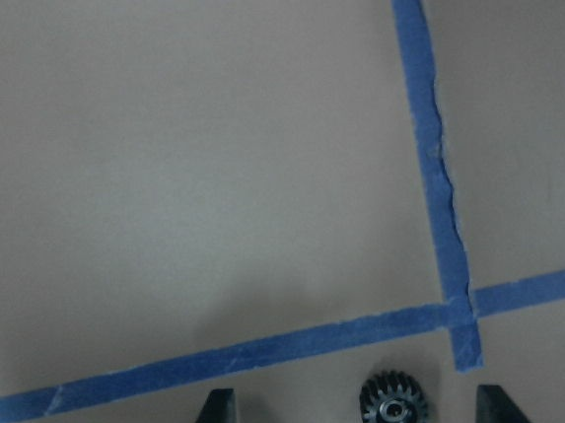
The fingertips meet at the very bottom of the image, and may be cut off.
gripper has to go right for the bearing gear? Answer: Yes
